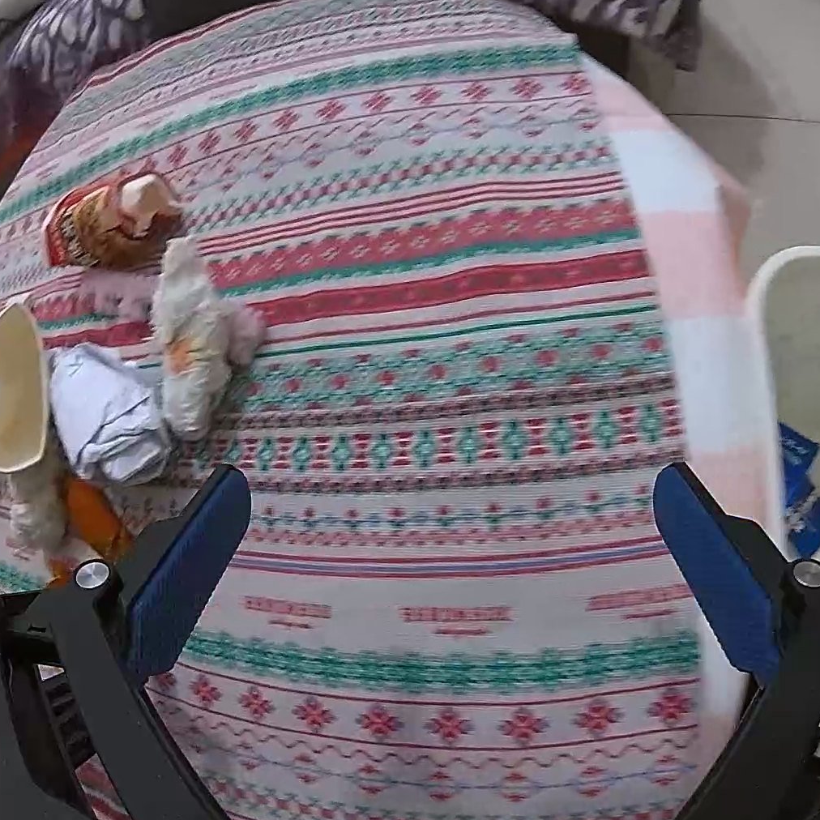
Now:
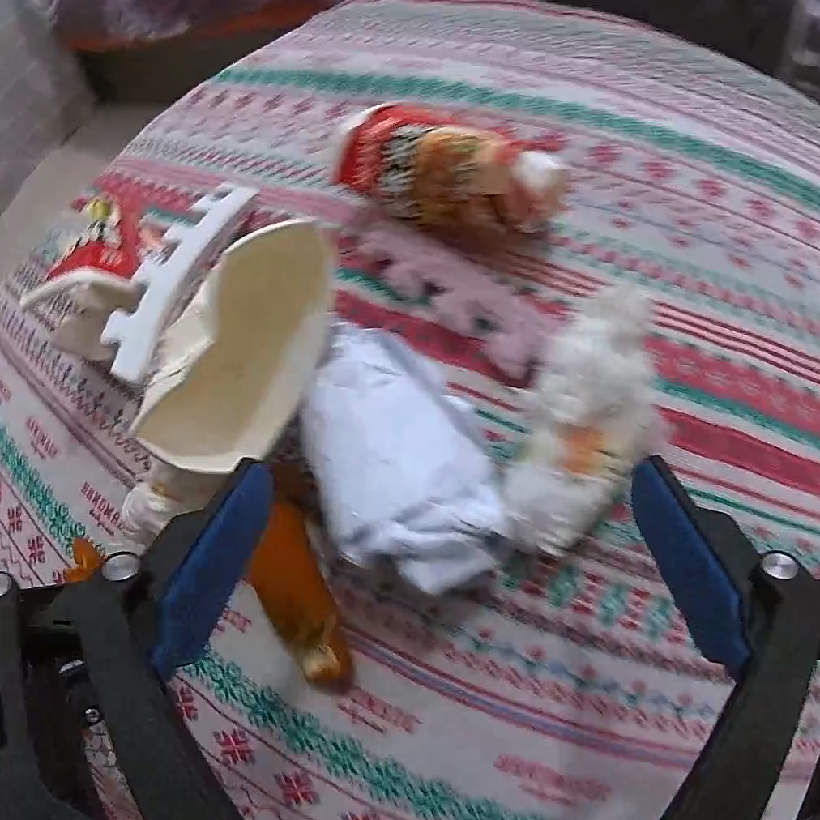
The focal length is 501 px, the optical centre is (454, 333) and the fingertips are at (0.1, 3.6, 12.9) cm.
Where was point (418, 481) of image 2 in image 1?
[97, 416]
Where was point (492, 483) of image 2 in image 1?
[148, 401]
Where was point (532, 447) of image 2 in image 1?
[164, 369]
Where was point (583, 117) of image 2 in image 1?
[193, 123]
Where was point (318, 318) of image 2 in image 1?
[42, 354]
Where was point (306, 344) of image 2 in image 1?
[43, 372]
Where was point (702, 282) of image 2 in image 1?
[287, 195]
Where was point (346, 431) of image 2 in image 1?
[64, 407]
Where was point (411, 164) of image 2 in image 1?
[74, 232]
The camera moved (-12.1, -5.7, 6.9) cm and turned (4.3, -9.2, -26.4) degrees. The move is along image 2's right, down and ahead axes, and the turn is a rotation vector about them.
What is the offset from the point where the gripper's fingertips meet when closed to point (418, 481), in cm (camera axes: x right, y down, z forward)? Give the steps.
Match in image 1: (97, 416)
Lens distortion: too large to triangulate
Depth by eye ≈ 13.1 cm
Right of the camera = (x - centre x) · depth / focal length = (418 - 454) · 13.1 / 501 = -0.9 cm
Down from the camera = (y - centre y) · depth / focal length = (481 - 333) · 13.1 / 501 = 3.9 cm
Offset = (right, down, depth) - fingertips = (-0.9, 3.9, 13.1) - (0.1, 3.6, 12.9) = (-1.0, 0.3, 0.2) cm
Between the fingers? yes
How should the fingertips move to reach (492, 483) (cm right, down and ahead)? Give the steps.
Match in image 1: (148, 401)
Lens distortion: too large to triangulate
Depth by eye ≈ 14.6 cm
Right of the camera = (x - centre x) · depth / focal length = (492 - 454) · 14.6 / 501 = 1.1 cm
Down from the camera = (y - centre y) · depth / focal length = (483 - 333) · 14.6 / 501 = 4.4 cm
Offset = (right, down, depth) - fingertips = (1.1, 4.4, 14.6) - (0.1, 3.6, 12.9) = (1.0, 0.8, 1.7) cm
Between the fingers? maybe
